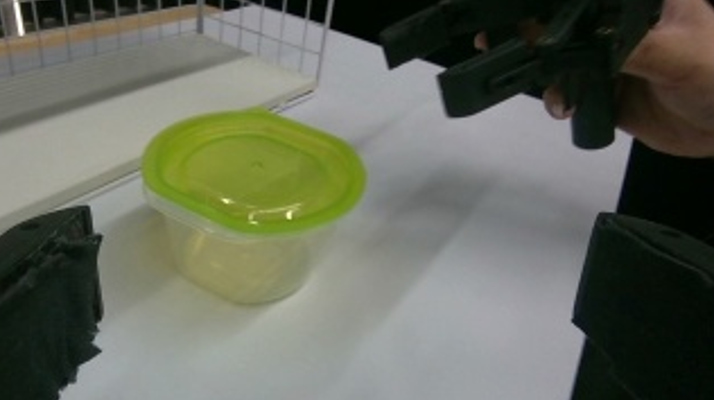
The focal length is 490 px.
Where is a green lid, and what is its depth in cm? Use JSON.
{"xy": [260, 175], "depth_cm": 23.8}
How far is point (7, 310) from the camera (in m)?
0.064
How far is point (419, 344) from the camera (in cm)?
23.9
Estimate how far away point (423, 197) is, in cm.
34.8
